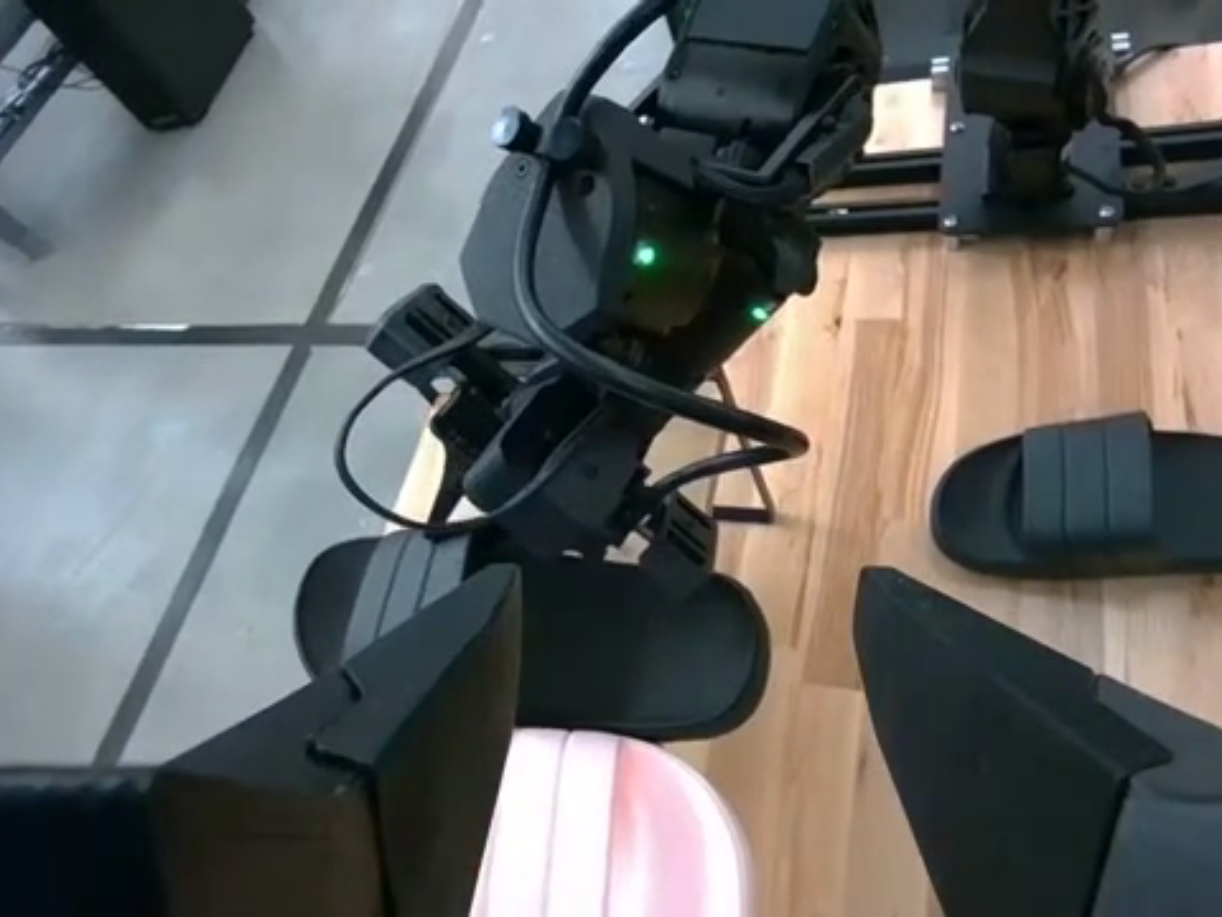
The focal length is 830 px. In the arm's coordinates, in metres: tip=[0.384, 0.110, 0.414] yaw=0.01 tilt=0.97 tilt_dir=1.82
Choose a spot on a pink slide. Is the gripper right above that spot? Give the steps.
Pink slide: pixel (614, 841)
Spot straight below the gripper: (909, 909)
Offset right in the picture ≈ -0.099 m
Offset up in the picture ≈ 0.010 m
Picture right, in the arm's axes = (cos(yaw), sin(yaw)) = (cos(0.01), sin(0.01)) = (1.000, 0.010)
Picture up, in the arm's axes = (-sin(yaw), cos(yaw)) = (-0.010, 1.000)
Move = offset right × picture right + offset up × picture up = -0.099 × (1.000, 0.010) + 0.010 × (-0.010, 1.000) = (-0.099, 0.009) m
Goal = tip + move = (0.384, 0.110) + (-0.099, 0.009) = (0.285, 0.119) m
Distance to move = √((-0.099)² + 0.009²) = 0.099 m
Lined up (within 0.02 m)? 0.099 ≥ 0.02, so no
